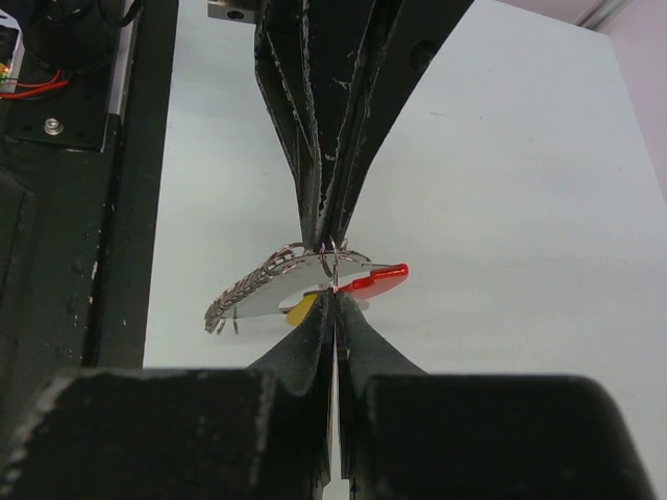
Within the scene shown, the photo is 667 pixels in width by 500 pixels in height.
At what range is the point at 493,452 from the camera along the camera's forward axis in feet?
0.099

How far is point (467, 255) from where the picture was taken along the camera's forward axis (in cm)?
45.7

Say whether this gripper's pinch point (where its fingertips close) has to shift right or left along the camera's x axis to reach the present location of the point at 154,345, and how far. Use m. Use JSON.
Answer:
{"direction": "left", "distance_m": 0.147}

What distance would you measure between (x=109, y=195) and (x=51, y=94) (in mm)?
107

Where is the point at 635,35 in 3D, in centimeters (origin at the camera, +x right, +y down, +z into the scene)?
(48.8, -35.7, 66.4)

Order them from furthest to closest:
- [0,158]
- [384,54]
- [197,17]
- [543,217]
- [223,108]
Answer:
[543,217], [197,17], [223,108], [0,158], [384,54]

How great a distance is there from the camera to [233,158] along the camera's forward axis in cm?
40.3

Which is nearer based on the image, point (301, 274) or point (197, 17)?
point (301, 274)

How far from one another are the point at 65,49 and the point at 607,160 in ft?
2.223

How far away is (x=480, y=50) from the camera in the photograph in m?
0.582

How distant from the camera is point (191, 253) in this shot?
0.360m

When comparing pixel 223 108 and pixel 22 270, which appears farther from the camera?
pixel 223 108

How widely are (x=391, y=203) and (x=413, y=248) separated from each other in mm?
55

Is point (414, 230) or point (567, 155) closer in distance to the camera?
point (414, 230)

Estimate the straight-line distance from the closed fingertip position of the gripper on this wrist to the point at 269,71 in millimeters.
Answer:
92

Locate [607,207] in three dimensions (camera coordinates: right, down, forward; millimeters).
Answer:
(374, -63, 562)

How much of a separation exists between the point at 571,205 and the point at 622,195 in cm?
10.7

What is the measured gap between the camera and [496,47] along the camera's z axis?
59.6 centimetres

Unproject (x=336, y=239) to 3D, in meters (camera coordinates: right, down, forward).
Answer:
(-0.001, -0.005, 0.160)

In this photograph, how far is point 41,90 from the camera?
35.3 cm

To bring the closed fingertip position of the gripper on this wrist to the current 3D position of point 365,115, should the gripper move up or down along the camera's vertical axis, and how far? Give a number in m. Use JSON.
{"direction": "up", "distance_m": 0.060}

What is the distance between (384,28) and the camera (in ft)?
0.378

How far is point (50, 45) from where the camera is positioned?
0.333 meters

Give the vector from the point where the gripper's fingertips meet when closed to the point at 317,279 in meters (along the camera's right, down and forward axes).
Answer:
(-0.008, -0.005, 0.040)

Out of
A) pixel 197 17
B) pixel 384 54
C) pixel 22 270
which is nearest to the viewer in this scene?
pixel 384 54

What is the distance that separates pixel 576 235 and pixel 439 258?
0.714 feet

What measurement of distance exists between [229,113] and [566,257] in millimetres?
434
